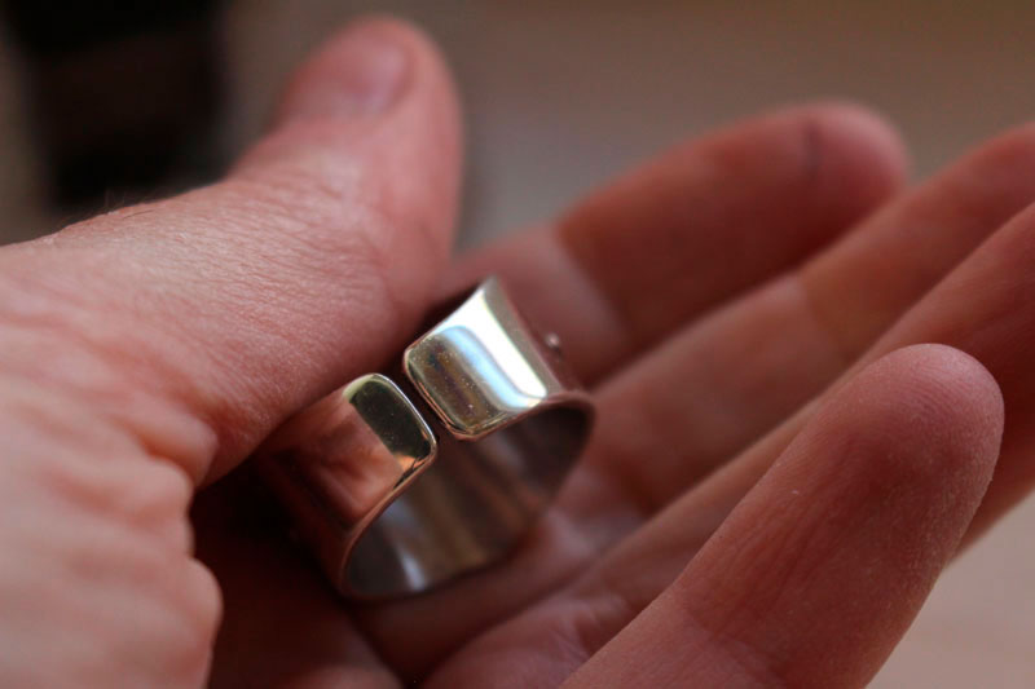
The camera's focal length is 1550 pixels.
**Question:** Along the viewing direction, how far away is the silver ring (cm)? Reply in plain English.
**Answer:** The range from the camera to the silver ring is 10 cm.

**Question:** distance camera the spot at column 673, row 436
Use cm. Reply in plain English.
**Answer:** Seen from the camera, the spot at column 673, row 436 lies at a depth of 12 cm.

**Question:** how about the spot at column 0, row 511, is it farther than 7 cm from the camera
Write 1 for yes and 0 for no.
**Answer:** 1

